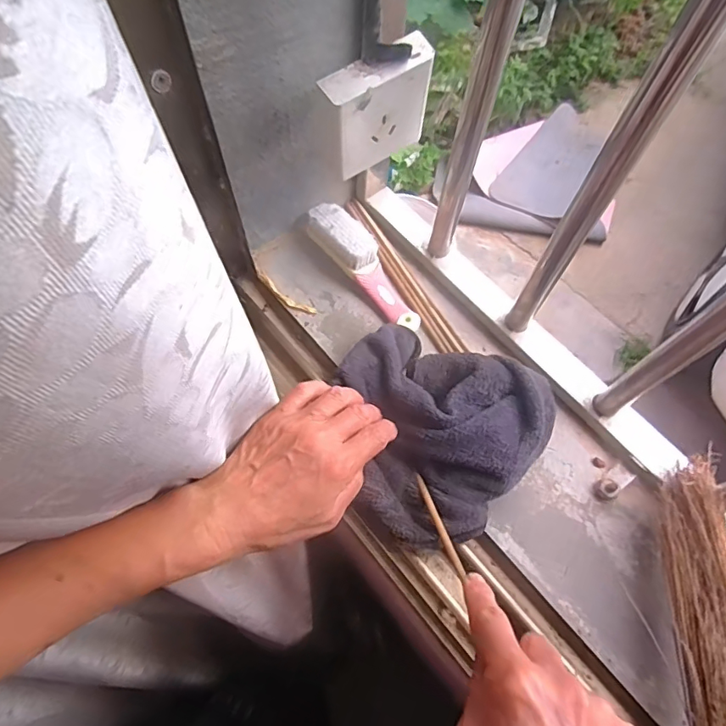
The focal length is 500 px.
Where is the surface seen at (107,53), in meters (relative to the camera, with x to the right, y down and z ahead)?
(-0.050, -0.060, 0.097)

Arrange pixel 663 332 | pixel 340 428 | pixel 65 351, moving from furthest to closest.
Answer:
pixel 663 332 → pixel 340 428 → pixel 65 351

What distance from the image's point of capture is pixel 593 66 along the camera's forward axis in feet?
6.118

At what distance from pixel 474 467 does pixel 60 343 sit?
1.042 ft

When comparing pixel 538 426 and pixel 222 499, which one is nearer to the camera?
pixel 222 499

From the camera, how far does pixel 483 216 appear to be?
1.696 metres

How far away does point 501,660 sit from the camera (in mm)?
242

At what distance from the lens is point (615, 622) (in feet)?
1.244

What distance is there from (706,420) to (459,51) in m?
1.256

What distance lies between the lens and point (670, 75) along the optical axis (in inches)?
9.78

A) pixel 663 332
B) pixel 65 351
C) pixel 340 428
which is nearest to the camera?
pixel 65 351

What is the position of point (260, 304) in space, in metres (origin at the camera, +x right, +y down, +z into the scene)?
(-0.095, -0.054, 0.464)

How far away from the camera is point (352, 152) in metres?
0.395

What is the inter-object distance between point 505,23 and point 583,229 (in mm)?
141

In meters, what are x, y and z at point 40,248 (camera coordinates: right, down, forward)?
(-0.060, -0.021, 0.092)

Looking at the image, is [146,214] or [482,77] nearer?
[146,214]

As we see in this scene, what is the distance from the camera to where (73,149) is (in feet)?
0.297

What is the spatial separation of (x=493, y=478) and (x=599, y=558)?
4.59 inches

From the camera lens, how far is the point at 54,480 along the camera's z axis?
0.522 feet

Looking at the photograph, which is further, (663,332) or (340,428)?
(663,332)

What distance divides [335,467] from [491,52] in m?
0.287

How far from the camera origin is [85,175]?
0.314 ft

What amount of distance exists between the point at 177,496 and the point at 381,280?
0.273 m
